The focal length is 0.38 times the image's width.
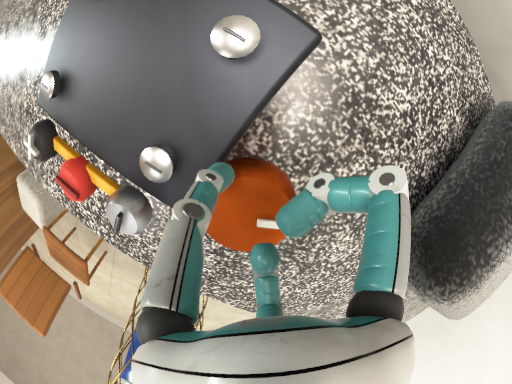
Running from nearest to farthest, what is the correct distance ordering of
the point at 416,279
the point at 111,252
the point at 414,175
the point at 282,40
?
the point at 282,40 → the point at 416,279 → the point at 414,175 → the point at 111,252

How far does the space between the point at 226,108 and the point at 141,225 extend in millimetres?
138

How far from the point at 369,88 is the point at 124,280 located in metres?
2.985

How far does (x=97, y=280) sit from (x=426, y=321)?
13.271 ft

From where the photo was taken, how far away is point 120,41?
103 millimetres

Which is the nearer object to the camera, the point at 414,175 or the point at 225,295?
the point at 414,175

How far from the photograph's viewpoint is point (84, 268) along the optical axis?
109.3cm

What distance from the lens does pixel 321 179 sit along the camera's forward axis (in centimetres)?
9.3

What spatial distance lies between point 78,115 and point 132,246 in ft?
1.082

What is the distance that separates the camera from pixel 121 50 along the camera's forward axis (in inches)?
4.26

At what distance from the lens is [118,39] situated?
0.334 feet

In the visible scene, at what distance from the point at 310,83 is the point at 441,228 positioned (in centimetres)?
27.9

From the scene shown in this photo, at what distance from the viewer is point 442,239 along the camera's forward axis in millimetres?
181

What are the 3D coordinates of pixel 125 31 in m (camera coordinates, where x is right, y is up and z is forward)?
(-0.114, 0.140, 0.099)

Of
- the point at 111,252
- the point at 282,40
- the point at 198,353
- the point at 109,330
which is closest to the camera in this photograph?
the point at 198,353

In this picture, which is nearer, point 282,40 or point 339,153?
point 282,40

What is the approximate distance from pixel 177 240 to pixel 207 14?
157 millimetres

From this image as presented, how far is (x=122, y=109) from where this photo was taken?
137mm

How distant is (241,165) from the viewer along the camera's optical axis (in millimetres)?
146

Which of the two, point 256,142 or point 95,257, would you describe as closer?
point 256,142

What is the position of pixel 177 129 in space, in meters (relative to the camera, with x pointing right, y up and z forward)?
(-0.066, 0.053, 0.149)

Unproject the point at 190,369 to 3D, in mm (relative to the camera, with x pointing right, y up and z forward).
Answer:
(-11, -31, 22)

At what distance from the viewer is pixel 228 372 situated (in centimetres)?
2.0
